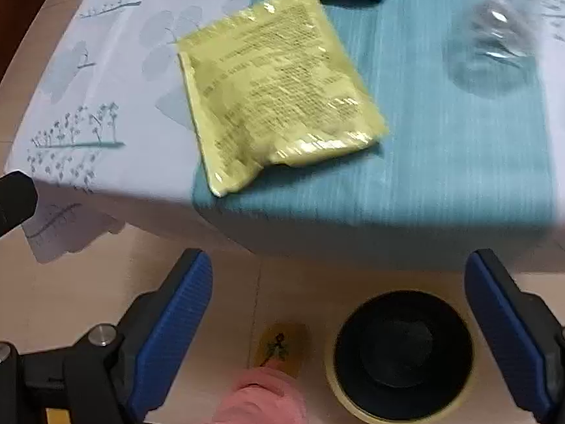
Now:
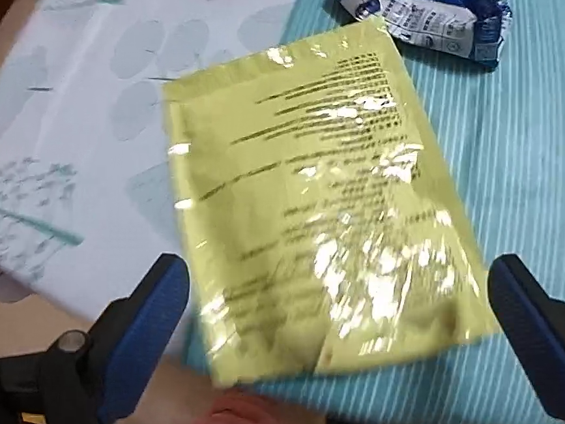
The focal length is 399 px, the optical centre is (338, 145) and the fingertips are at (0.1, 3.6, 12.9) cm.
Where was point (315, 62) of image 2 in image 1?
[268, 15]
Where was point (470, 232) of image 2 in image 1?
[365, 88]
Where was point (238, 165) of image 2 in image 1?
[225, 70]
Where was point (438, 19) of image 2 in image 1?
out of view
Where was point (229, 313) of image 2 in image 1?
[220, 154]
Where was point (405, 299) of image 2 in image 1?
[324, 121]
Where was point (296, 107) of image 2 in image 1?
[257, 36]
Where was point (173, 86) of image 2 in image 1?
[182, 42]
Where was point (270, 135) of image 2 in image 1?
[243, 52]
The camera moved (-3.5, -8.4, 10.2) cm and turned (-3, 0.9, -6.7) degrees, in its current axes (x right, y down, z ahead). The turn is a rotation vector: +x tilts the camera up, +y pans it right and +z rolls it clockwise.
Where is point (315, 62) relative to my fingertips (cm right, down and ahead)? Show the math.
Same point in image 1: (268, 15)
Lens distortion: too large to triangulate
Depth ≈ 18.4 cm
Right of the camera = (x - centre x) · depth / focal length = (315 - 338) · 18.4 / 399 = -1.1 cm
Down from the camera = (y - centre y) · depth / focal length = (62 - 145) · 18.4 / 399 = -3.8 cm
Offset = (right, down, depth) - fingertips = (-1.1, -3.8, 18.4) - (0.1, 3.6, 12.9) = (-1.2, -7.4, 5.5) cm
Between the fingers? no
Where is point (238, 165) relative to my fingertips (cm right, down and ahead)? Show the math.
Same point in image 1: (225, 70)
Lens distortion: small
Corrected for the turn = (225, 70) rotated by (3, -0.9, 6.7) degrees = (228, 34)
Disparity in y = 34 - 165 = -131 px
Pixels from centre = 34 - 145 = -111 px
Depth = (focal length · move down - pixels from centre · move ahead) / disparity = (399 · (-8.4) - (-111) · 10.2) / (-131) = (-3351.6 - (-1132.2)) / (-131) = -2219.4 / (-131) = 16.9 cm
Right of the camera = (x - centre x) · depth / focal length = (238 - 338) · 16.9 / 399 = -4.2 cm
Down from the camera = (y - centre y) · depth / focal length = (165 - 145) · 16.9 / 399 = 0.8 cm
Offset = (right, down, depth) - fingertips = (-4.2, 0.8, 16.9) - (0.1, 3.6, 12.9) = (-4.3, -2.8, 4.0) cm
Between the fingers? no
